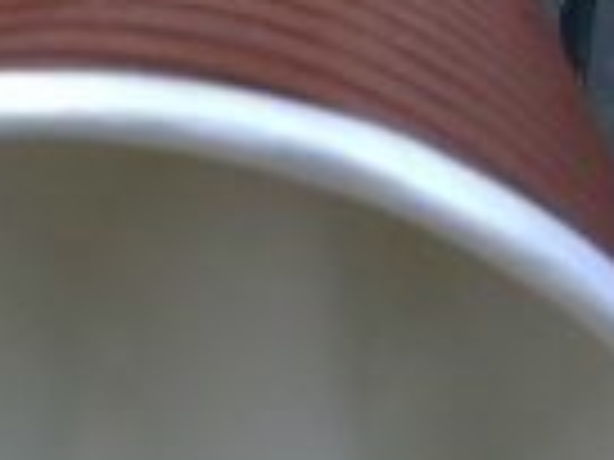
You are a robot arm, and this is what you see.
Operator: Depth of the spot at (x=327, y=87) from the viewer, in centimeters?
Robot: 4.5cm
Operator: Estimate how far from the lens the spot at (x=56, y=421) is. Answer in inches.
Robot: 3.3in
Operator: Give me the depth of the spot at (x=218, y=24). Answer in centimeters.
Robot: 4.8cm
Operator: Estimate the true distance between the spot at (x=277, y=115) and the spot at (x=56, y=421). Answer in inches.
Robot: 2.0in
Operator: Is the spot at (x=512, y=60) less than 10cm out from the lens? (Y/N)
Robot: Y
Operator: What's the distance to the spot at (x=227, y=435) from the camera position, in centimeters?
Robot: 8.8cm
